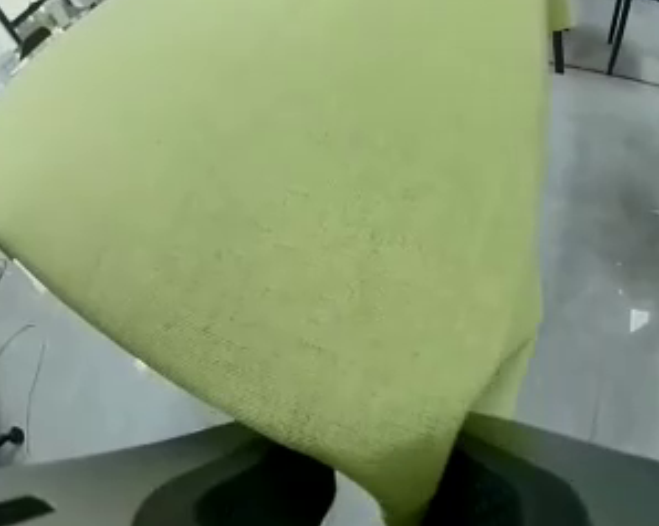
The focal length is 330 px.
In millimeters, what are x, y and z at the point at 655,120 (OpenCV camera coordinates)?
(1665, -712, 1196)

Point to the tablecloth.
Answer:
(295, 180)

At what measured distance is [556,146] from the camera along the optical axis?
4.342ft

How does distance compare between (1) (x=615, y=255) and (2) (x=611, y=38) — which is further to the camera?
(2) (x=611, y=38)

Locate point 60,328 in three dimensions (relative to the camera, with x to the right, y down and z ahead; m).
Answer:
(-1.602, 0.407, 1.752)

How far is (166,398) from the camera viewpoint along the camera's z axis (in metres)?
1.341

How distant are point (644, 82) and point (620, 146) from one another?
654 mm

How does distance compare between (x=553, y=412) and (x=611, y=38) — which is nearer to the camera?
(x=553, y=412)

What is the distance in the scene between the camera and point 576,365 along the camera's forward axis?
937 millimetres

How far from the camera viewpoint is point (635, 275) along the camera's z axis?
38.41 inches

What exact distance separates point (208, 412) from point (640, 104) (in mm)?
2544

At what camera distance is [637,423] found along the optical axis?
783mm

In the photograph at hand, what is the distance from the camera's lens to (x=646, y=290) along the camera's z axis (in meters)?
0.940

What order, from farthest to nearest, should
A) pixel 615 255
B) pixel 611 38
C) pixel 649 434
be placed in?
pixel 611 38, pixel 615 255, pixel 649 434

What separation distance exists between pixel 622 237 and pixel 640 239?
0.078m

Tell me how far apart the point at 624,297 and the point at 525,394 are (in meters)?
0.523

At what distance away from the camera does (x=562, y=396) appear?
912 millimetres

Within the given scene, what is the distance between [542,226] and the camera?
1.186 meters
